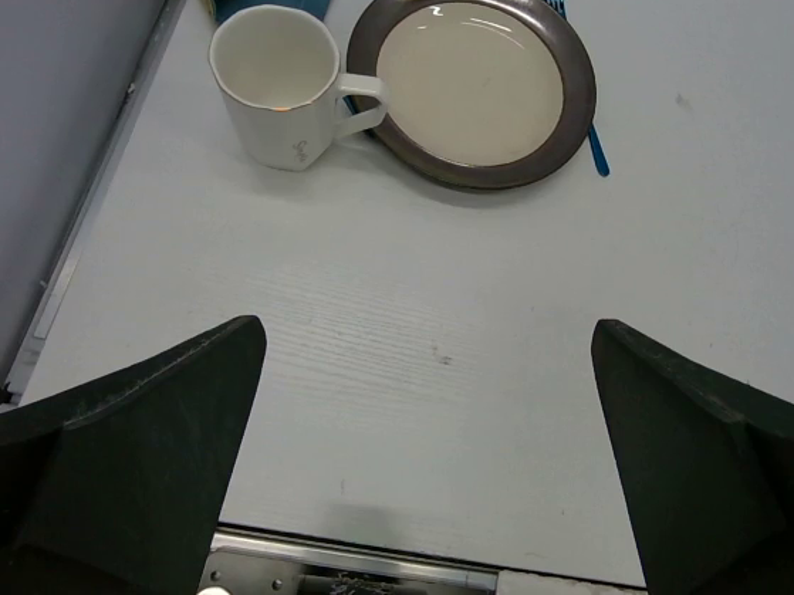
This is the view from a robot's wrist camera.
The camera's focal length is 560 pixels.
Hit the cup sideways toward the farthest side edge of the frame. Which way is that, left or right? right
Does the cup come before or after the image centre in a left-to-right scan? before
